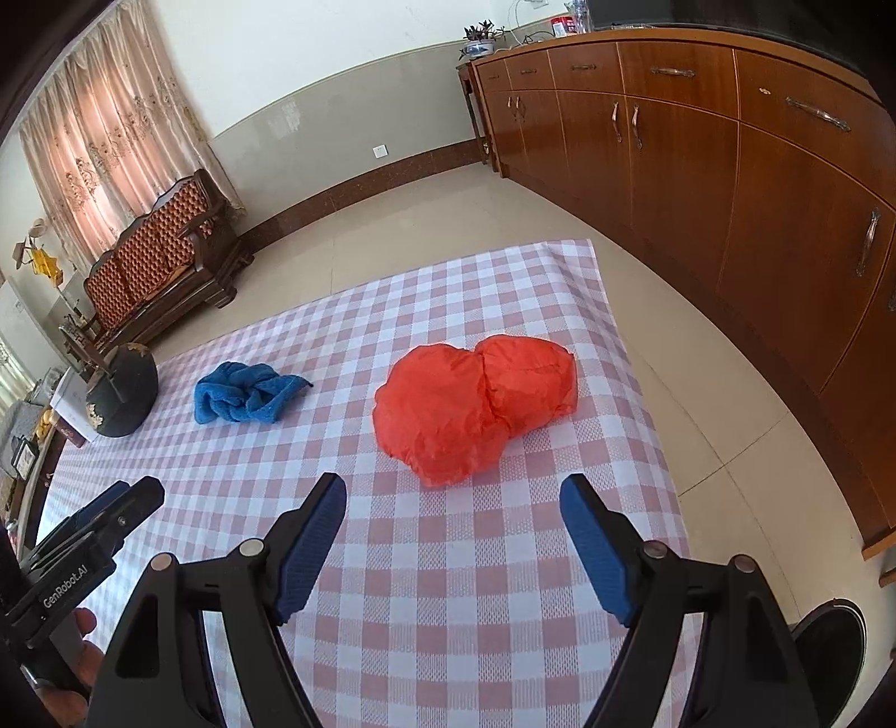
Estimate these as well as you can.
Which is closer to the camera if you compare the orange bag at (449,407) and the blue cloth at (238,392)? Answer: The orange bag, I think.
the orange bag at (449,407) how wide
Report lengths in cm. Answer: Around 5.7 cm across.
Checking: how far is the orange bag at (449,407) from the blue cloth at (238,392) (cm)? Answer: That's roughly 19.2 cm.
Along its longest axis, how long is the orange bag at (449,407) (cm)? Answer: It measures roughly 10.3 cm.
